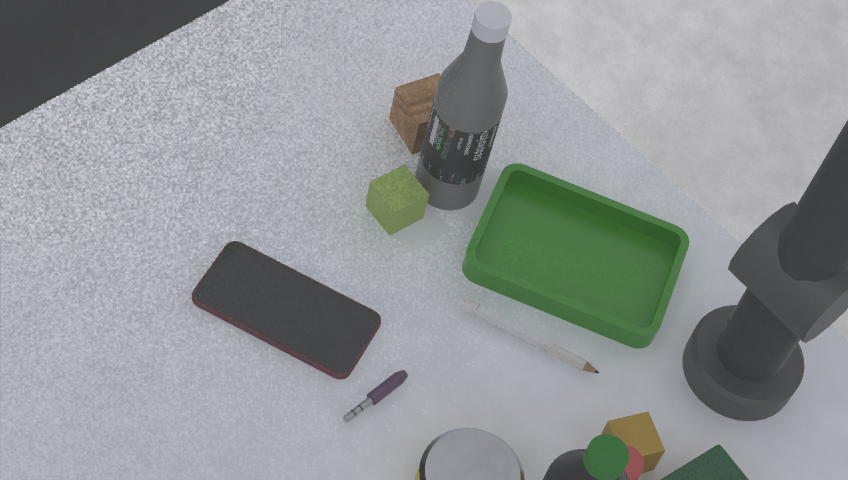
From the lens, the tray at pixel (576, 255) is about 1.47 m away.
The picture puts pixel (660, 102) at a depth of 2.77 m.
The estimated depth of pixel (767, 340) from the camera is 1.33 m.
